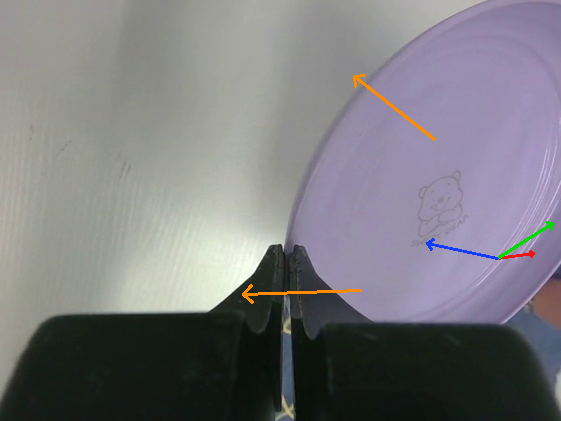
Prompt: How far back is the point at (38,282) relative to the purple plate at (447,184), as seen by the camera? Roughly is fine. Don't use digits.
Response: fifty-two millimetres

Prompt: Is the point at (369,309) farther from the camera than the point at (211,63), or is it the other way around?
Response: the point at (211,63)

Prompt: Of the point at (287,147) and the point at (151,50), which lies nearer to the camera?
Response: the point at (151,50)

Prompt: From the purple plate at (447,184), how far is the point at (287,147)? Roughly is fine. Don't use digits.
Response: one hundred twenty-eight millimetres

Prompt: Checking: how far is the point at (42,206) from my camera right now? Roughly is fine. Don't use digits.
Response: two hundred fifteen millimetres

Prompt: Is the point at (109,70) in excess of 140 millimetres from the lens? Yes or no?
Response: yes

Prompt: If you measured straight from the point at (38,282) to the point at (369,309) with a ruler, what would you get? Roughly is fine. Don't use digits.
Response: two hundred fifteen millimetres

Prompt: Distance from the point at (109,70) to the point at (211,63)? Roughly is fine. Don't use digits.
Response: sixty-four millimetres

